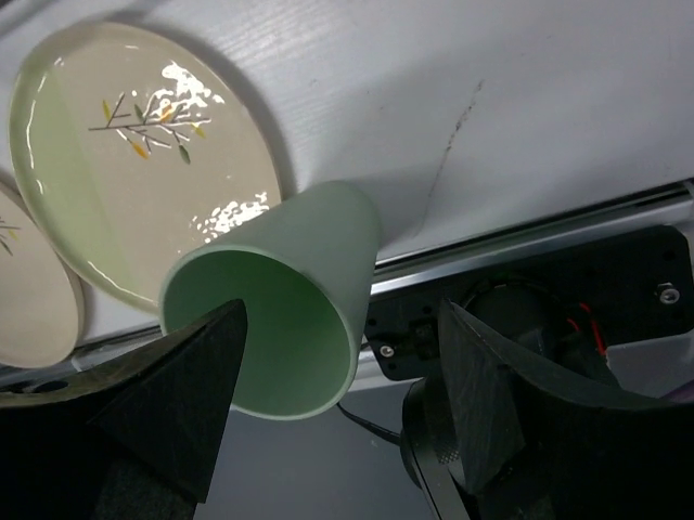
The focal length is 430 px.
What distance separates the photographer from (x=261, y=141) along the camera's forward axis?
0.259 m

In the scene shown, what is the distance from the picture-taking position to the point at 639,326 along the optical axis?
0.260 metres

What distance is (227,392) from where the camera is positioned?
12.8 cm

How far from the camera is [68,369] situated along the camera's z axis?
413 millimetres

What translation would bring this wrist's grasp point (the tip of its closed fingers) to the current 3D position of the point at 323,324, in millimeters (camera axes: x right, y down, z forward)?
(-11, 16, 74)

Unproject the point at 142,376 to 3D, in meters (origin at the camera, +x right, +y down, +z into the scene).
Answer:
(-0.041, 0.023, 0.082)

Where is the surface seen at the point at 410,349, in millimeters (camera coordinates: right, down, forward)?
(40, 66, 308)

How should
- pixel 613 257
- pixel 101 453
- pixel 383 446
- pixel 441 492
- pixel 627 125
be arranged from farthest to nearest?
pixel 383 446 > pixel 613 257 > pixel 627 125 > pixel 441 492 > pixel 101 453

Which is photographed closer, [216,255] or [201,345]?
[201,345]

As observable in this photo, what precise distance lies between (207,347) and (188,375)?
14mm

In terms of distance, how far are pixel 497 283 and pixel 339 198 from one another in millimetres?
109

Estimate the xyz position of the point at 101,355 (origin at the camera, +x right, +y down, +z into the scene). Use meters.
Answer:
(-0.236, 0.091, 0.393)

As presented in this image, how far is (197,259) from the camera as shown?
0.171 m

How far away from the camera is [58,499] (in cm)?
6.1

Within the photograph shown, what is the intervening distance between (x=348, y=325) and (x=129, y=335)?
30.2cm

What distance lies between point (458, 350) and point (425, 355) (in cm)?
19.4

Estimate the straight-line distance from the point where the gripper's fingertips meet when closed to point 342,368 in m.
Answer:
0.043

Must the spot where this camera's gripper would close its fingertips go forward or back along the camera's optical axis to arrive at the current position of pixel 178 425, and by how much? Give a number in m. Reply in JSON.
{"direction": "back", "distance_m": 0.056}

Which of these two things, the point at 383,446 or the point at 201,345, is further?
the point at 383,446

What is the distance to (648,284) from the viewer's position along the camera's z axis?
24.7 centimetres

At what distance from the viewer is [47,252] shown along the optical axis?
1.125 ft

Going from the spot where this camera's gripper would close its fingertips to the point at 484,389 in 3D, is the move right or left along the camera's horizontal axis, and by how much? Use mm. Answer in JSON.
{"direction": "right", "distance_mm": 34}

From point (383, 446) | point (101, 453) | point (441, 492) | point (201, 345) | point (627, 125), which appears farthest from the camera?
point (383, 446)

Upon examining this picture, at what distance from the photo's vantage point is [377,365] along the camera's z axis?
1.058 ft

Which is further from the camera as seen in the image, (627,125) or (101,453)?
(627,125)

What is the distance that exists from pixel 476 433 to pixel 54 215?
0.351 m

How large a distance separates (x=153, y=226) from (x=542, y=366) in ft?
0.955
